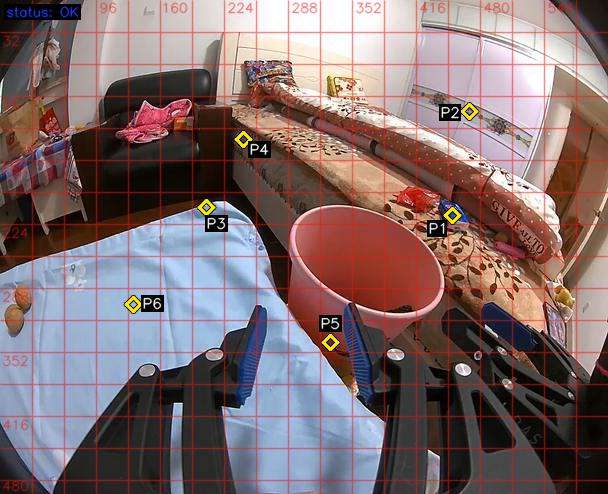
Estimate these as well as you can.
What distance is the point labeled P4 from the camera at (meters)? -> 1.046
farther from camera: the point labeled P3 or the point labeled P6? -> point labeled P3
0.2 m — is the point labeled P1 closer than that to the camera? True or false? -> false
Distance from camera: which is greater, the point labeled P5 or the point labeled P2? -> point labeled P2
